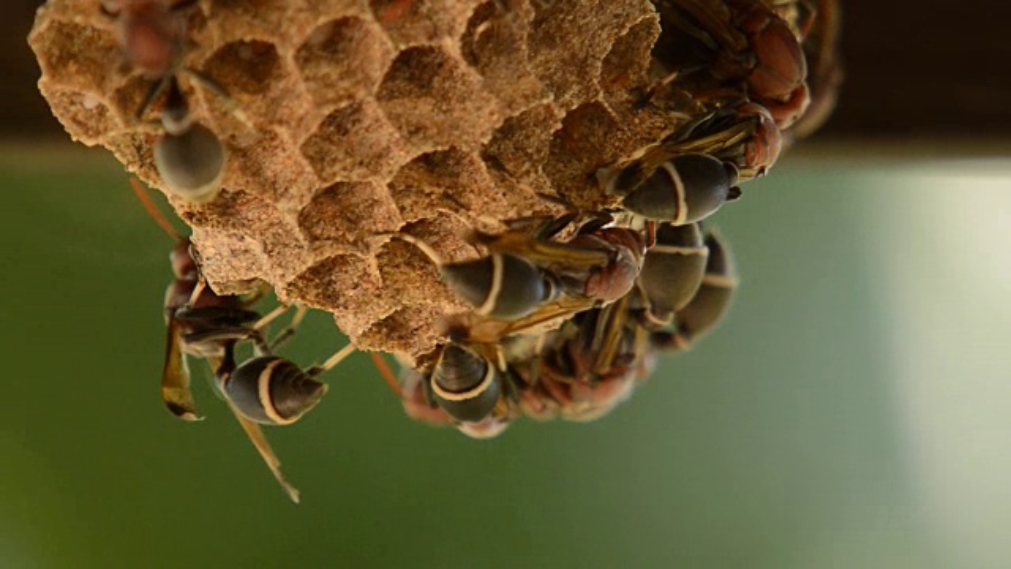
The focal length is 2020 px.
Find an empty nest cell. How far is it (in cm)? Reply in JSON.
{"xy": [436, 100], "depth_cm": 9.2}
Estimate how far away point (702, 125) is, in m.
0.10
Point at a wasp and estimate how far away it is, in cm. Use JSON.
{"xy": [220, 345], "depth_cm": 10.5}
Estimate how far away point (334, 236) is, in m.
0.10
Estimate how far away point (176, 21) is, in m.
0.09
